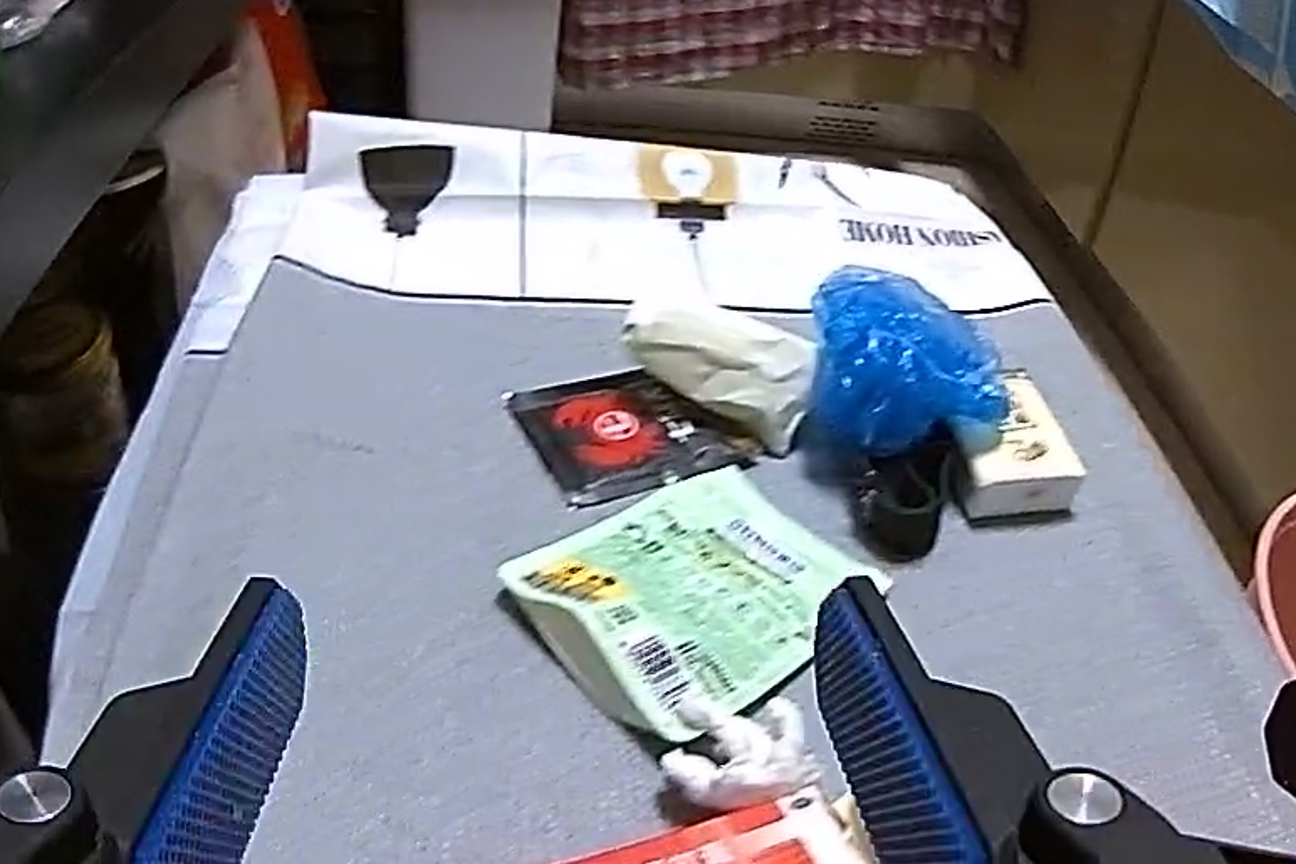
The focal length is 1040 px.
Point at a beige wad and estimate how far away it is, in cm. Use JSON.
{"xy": [724, 361], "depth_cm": 43.5}
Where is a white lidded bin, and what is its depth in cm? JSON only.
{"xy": [484, 14], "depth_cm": 106.9}
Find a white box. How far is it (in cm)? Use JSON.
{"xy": [1026, 458], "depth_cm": 40.7}
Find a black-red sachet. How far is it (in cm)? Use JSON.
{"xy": [615, 437], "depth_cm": 43.6}
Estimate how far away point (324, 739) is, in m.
0.305
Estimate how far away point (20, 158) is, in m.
0.299
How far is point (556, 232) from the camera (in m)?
0.573
